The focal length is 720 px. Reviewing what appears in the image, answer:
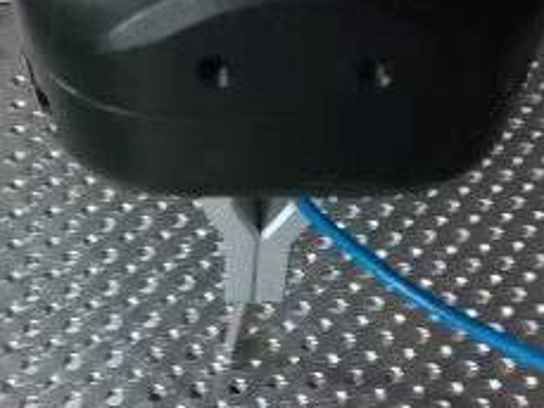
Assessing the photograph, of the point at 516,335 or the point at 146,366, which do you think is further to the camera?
the point at 516,335

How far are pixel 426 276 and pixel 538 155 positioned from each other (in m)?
0.122

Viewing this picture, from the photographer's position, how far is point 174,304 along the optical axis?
37.2 cm

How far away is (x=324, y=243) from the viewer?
41.0 centimetres

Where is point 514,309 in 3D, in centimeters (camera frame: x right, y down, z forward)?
(13.0, 5.8, 40.3)

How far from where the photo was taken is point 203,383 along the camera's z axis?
13.80 inches

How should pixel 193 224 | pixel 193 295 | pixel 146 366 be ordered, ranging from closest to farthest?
pixel 146 366, pixel 193 295, pixel 193 224

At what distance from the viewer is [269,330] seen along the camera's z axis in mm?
373

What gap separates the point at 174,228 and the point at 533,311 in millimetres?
200

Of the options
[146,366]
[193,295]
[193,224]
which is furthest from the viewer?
[193,224]

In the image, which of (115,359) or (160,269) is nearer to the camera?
(115,359)

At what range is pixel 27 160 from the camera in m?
0.408

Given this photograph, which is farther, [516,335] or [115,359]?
[516,335]

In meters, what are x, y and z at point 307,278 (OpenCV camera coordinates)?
(0.019, 0.041, 0.393)

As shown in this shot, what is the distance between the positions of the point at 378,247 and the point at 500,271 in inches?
2.67

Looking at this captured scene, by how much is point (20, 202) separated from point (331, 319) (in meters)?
0.182

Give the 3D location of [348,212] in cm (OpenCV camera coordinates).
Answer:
(4.4, 0.5, 42.4)

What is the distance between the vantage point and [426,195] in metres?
0.438

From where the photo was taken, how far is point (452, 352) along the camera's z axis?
383 mm

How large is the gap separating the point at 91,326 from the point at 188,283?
57 mm

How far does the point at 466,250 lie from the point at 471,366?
70mm

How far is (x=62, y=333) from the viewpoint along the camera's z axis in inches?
13.88

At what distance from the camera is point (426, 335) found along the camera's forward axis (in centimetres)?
38.8
